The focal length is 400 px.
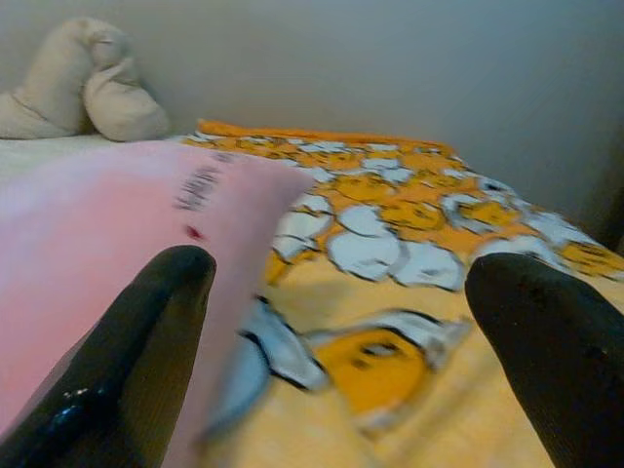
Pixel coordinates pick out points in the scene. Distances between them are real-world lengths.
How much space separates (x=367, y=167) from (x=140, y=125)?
62.6 centimetres

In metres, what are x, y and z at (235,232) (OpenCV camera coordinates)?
(-0.047, 0.002, 0.249)

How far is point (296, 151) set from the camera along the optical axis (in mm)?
1053

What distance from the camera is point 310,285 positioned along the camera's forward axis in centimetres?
46.9

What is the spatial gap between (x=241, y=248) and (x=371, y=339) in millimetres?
181

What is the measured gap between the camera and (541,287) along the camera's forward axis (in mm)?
77

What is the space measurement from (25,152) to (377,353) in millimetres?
993

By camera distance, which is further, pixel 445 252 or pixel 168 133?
pixel 168 133

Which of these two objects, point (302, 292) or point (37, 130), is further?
point (37, 130)

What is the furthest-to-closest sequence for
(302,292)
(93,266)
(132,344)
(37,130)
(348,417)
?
(37,130), (302,292), (348,417), (93,266), (132,344)

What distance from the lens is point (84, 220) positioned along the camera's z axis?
0.21 meters

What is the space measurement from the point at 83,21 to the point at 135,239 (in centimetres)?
109.1

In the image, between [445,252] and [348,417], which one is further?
[445,252]

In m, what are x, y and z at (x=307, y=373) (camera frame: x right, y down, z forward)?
(-0.002, 0.099, 0.272)

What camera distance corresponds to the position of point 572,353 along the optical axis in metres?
0.07

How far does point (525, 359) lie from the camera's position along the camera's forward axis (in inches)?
3.20

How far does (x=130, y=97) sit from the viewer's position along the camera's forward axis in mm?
1088

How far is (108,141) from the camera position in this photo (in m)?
1.08

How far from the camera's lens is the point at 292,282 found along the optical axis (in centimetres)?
47.7

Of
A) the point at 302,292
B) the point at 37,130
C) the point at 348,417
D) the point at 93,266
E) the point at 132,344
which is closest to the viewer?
the point at 132,344

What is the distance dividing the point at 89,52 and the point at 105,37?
58 millimetres

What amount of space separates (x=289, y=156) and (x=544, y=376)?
96.3cm

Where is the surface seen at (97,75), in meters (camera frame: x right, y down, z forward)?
(-0.577, -0.416, 1.065)
